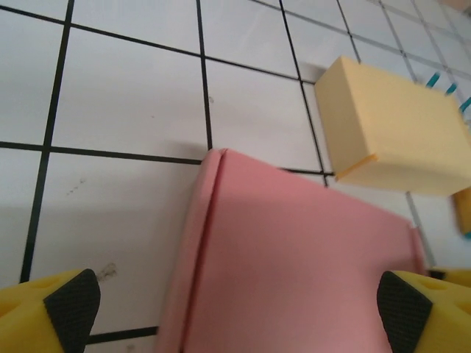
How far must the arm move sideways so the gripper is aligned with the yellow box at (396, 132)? right 13.2 centimeters
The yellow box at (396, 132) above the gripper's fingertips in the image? yes
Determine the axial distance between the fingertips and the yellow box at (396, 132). 16.3 centimeters
